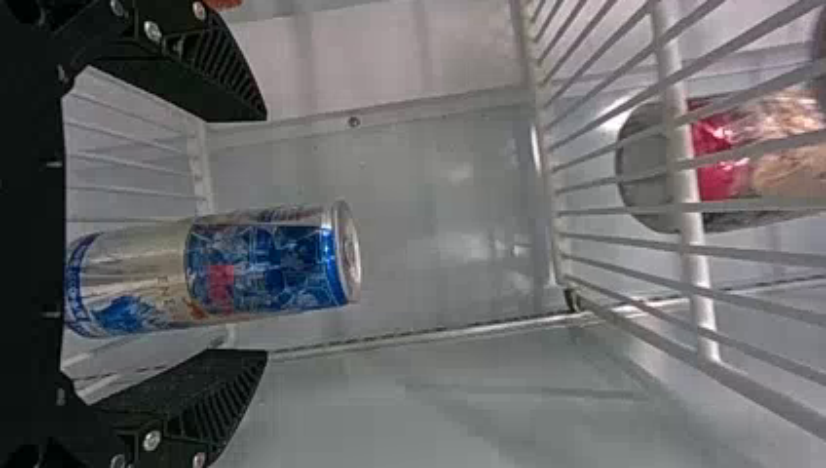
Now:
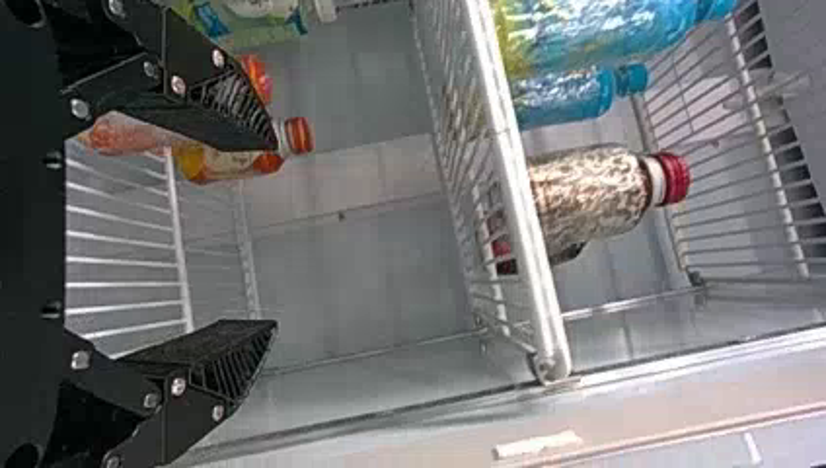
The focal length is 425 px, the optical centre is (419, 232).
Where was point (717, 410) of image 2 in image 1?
out of view
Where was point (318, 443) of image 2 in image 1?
out of view
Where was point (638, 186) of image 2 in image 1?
out of view
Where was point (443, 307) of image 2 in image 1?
[511, 271]
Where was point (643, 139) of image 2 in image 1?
out of view
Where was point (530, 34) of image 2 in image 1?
out of view
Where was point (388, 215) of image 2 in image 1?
[431, 121]
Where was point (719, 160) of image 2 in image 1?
out of view
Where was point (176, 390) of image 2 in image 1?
on the gripper
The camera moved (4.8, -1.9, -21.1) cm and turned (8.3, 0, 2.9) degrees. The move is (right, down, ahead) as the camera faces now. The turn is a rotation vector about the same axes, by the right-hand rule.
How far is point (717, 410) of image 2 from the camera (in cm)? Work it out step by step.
In image 1: out of view, so can't triangulate
Depth by eye ~ 17.9 cm
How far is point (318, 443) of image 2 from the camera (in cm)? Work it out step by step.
In image 1: out of view, so can't triangulate
Depth by eye ~ 24.3 cm
